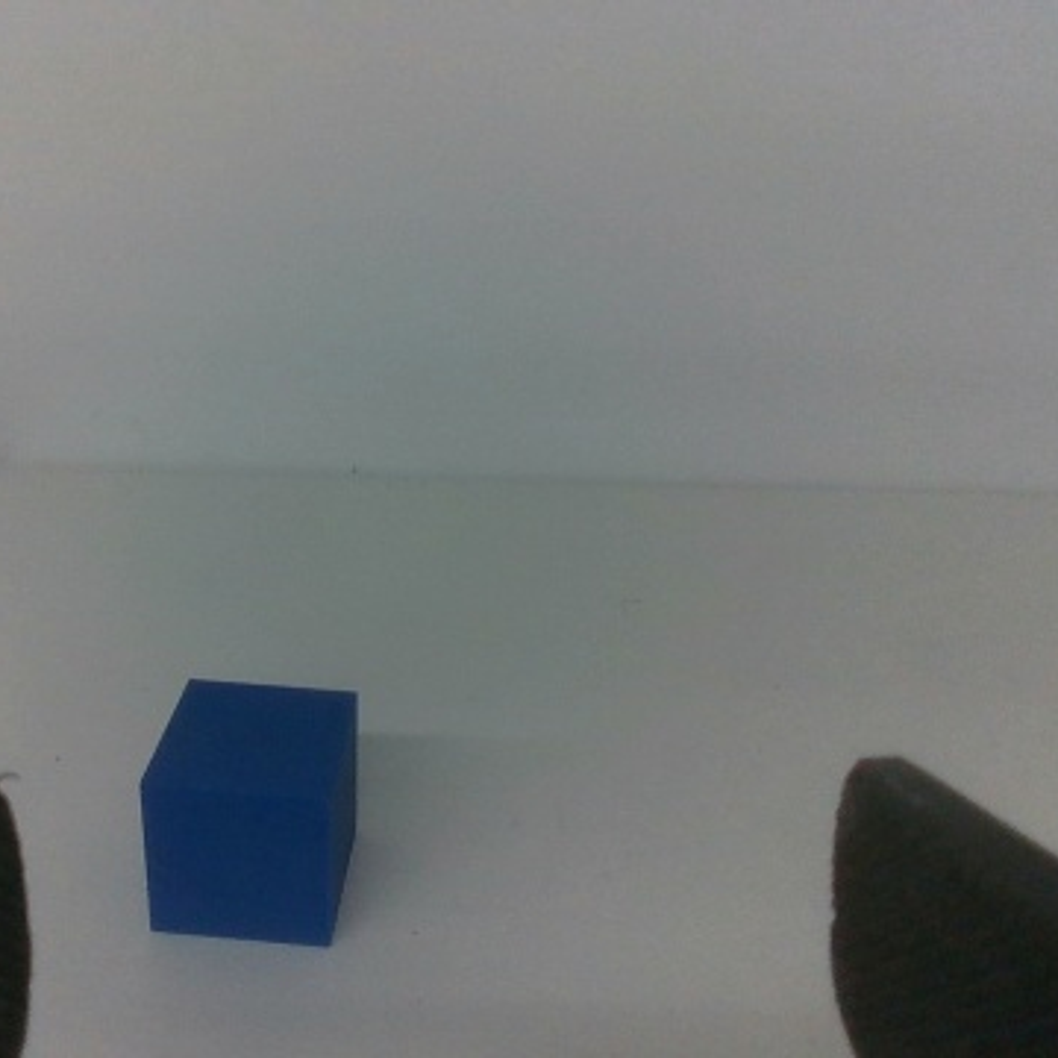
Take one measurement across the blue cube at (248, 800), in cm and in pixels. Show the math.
True size ≈ 6.8 cm
Edge pixels: (238, 935), (257, 686)
Apparent size = √((257 - 238)² + (935 - 686)²) = 250 px
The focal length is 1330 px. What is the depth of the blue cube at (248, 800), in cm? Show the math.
Distance = focal length · true size / apparent size = 1330 · 6.8 / 250 = 36.2 cm
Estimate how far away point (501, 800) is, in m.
0.422
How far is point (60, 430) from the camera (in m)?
0.646
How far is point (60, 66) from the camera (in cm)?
56.9
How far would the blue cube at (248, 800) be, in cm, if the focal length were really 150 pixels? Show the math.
Distance = focal length · true size / apparent size = 150 · 6.8 / 250 = 4.1 cm
